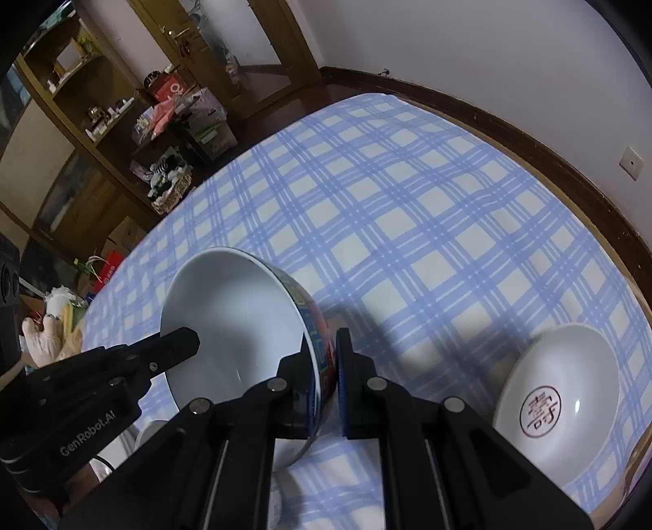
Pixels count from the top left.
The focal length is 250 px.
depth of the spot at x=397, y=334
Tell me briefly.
About 185 mm.
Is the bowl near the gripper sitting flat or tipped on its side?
Tipped on its side
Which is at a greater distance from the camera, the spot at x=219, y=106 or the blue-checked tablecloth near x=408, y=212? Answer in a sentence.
The more distant is the spot at x=219, y=106.
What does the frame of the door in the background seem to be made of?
Brown wood
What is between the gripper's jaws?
The rim of a large bowl
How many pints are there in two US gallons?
16 pints
